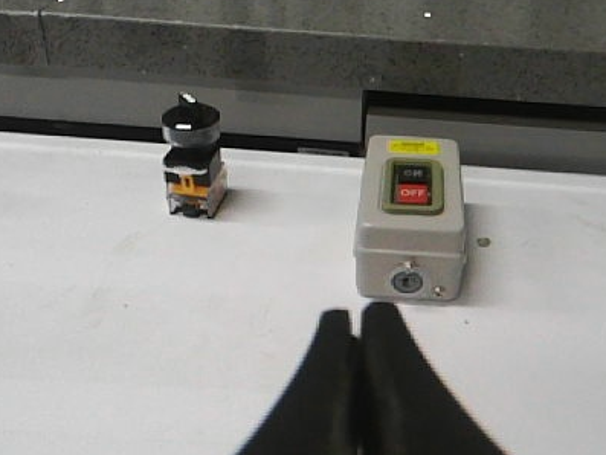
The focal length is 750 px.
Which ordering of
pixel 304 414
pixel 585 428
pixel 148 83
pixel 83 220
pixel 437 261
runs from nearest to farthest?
pixel 304 414
pixel 585 428
pixel 437 261
pixel 83 220
pixel 148 83

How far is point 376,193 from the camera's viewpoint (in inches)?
16.24

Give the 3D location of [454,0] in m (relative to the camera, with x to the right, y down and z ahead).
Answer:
(0.112, -0.168, 0.541)

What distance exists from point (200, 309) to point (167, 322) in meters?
0.019

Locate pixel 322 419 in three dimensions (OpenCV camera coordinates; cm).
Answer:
(0.2, 2.0, 8.2)

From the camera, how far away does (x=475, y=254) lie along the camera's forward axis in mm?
446

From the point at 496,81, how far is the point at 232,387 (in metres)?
0.261

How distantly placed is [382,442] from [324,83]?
442 mm

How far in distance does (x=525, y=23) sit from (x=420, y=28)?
0.246ft

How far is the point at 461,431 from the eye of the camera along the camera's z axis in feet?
0.259

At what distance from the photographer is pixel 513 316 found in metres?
0.402

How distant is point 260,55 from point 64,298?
0.199 meters

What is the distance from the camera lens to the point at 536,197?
49.7 centimetres

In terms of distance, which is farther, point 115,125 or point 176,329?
point 115,125

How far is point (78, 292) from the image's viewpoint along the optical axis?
424 millimetres

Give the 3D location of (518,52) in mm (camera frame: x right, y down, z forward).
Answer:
(138, -112, 468)

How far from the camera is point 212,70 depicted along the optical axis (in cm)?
51.3

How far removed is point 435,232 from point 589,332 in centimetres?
9.7

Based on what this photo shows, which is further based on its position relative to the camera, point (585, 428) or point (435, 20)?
point (435, 20)

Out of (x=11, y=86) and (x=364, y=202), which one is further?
(x=11, y=86)

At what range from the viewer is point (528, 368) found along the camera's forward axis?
1.219ft

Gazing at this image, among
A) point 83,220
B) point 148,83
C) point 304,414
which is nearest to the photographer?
point 304,414

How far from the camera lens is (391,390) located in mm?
88
